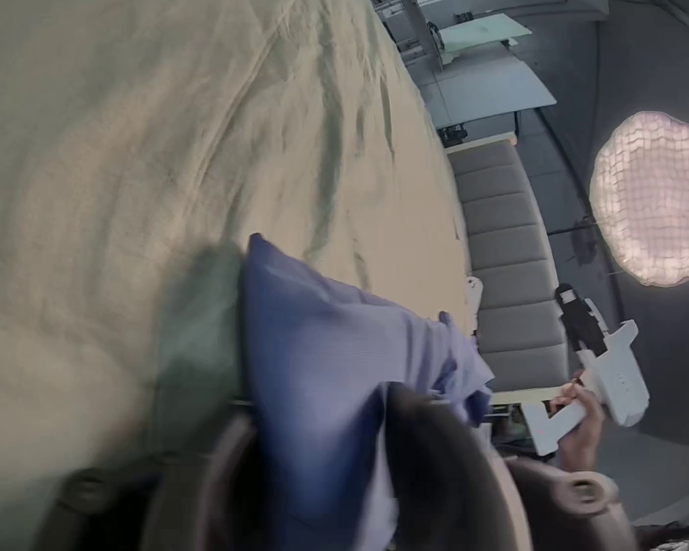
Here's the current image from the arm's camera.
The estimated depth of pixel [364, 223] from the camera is 0.25 metres.
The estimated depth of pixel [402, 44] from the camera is 3.50 metres.
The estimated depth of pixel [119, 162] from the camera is 0.07 metres.
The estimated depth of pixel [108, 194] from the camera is 0.07 metres.
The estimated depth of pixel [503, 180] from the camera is 1.07 metres.
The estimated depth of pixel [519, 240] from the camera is 0.98 metres.
